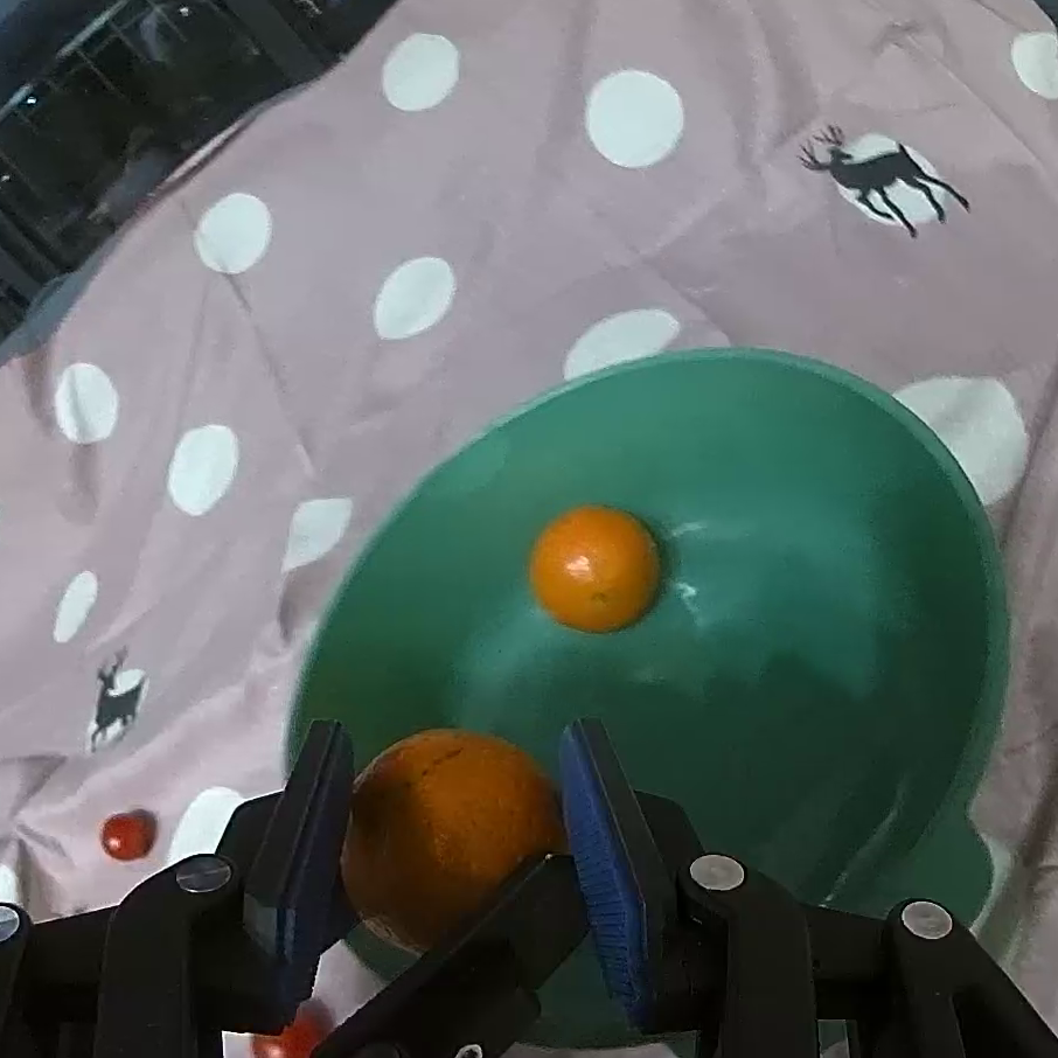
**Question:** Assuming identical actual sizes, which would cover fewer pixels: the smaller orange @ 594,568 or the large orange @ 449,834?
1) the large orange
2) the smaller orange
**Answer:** 2

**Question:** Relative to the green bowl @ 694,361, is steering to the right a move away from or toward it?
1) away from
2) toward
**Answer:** 2

